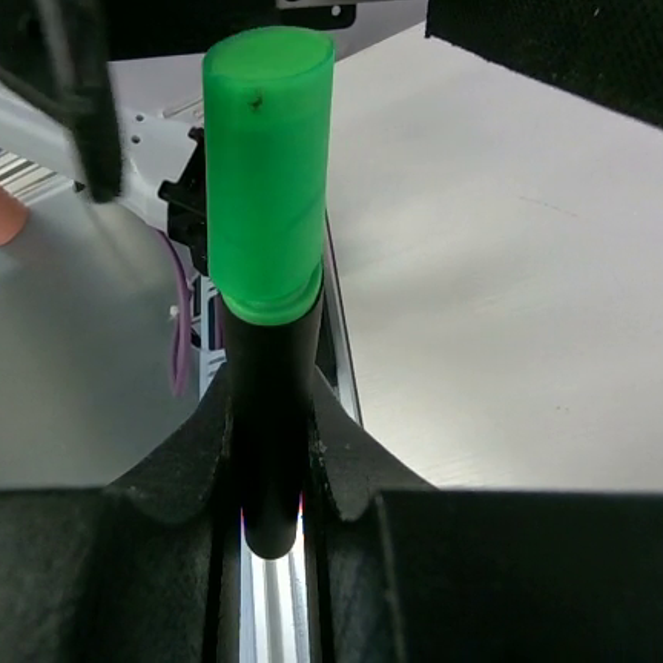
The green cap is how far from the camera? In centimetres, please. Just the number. 6.5
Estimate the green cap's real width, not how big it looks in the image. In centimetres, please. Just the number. 1.5
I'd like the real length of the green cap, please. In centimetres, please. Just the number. 3.9
